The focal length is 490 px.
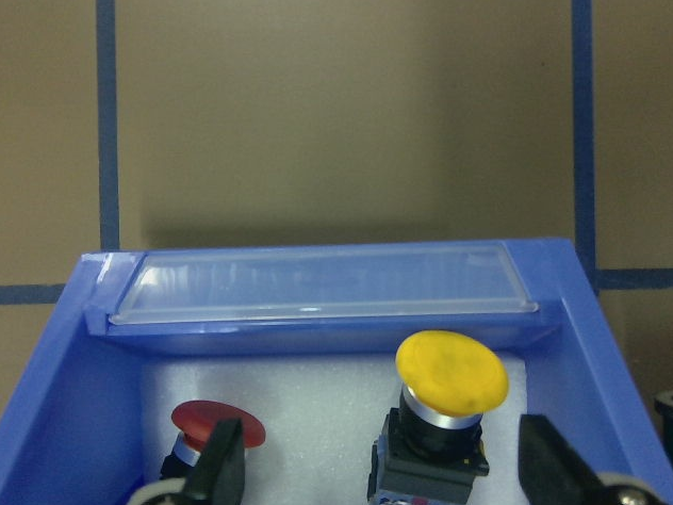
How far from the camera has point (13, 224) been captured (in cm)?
25.5

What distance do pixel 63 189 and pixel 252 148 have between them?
0.329 ft

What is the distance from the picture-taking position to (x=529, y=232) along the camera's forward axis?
246 millimetres

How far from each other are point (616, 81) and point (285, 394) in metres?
0.22

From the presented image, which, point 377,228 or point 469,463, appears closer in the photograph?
point 469,463

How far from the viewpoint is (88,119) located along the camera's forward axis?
25.4 centimetres

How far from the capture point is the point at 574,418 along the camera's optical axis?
0.569 feet

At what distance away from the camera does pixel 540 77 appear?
245mm

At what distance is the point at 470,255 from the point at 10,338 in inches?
9.25

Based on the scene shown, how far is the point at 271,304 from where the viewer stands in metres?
0.19

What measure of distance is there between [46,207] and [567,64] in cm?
27.4

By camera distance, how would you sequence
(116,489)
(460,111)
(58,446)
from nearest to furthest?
(58,446), (116,489), (460,111)

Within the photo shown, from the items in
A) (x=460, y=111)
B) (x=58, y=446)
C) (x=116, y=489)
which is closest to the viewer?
(x=58, y=446)

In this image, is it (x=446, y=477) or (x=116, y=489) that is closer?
(x=446, y=477)

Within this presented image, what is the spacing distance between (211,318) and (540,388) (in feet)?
0.44

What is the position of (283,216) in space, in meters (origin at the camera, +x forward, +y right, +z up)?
(0.250, -0.027, 0.018)

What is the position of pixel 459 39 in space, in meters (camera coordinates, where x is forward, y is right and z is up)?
(0.246, 0.062, 0.107)

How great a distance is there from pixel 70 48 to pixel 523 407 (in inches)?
11.13

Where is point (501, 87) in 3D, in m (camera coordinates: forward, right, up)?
(0.245, 0.082, 0.082)

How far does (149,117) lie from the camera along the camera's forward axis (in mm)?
252

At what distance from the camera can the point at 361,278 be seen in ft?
0.63

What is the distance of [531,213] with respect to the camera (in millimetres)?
246

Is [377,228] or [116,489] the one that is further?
[377,228]
